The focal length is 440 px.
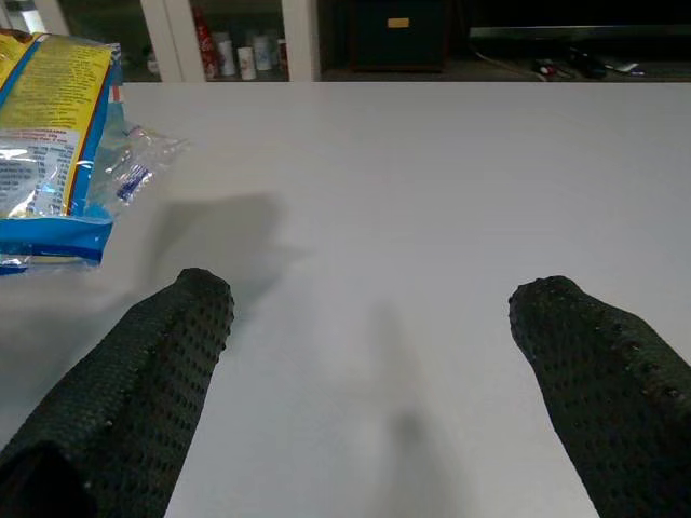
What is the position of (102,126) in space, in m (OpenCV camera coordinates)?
(-0.114, -0.060, 0.199)

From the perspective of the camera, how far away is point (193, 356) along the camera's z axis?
7.9 centimetres

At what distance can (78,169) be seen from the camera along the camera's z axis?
0.179 m

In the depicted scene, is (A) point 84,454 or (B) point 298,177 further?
(B) point 298,177

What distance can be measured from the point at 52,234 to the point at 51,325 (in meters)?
0.082

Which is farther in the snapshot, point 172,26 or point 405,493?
point 172,26

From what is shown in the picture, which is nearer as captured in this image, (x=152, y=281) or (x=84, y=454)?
(x=84, y=454)

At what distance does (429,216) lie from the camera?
0.976 ft

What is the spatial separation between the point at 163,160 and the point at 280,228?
0.097 meters

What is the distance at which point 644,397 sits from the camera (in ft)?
0.206

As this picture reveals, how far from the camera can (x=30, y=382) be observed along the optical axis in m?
0.192

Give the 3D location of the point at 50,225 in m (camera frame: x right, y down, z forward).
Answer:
(-0.112, -0.012, 0.163)

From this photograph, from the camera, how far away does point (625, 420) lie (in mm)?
66

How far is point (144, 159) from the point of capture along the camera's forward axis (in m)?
0.205

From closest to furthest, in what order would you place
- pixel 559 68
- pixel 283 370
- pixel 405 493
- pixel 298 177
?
pixel 405 493
pixel 283 370
pixel 298 177
pixel 559 68

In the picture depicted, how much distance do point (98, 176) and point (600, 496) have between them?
0.205 meters

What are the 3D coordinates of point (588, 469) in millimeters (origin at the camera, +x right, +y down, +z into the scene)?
(41, 36, 75)

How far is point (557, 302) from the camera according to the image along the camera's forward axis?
8.5cm

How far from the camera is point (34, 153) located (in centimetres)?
17.4

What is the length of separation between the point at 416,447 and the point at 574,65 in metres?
1.114

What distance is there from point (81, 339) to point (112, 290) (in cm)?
3.5

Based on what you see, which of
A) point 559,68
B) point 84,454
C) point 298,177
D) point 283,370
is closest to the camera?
point 84,454

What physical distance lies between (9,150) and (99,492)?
0.568 feet
